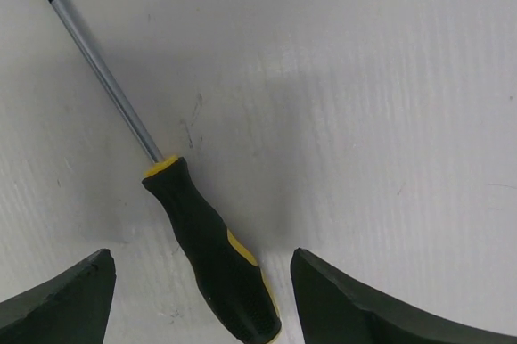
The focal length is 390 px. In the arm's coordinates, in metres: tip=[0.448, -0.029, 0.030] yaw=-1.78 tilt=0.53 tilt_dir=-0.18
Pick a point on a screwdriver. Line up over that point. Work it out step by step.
Screwdriver: at (214, 247)
Where the gripper would land: (204, 256)
Error right in the image ≈ 0.004 m
Error up in the image ≈ 0.007 m
Image right, in the arm's axes = (cos(yaw), sin(yaw)) = (cos(-1.78), sin(-1.78)) = (-0.208, -0.978)
Image up, in the arm's axes = (-sin(yaw), cos(yaw)) = (0.978, -0.208)
Move = error right × image right + error up × image up = 0.004 × (-0.208, -0.978) + 0.007 × (0.978, -0.208) = (0.006, -0.005) m
Goal = tip + move = (0.448, -0.029) + (0.006, -0.005) = (0.454, -0.034) m
Distance to move = √(0.006² + (-0.005)²) = 0.008 m
Lined up before moving (within 0.02 m)? 0.008 < 0.02, so yes
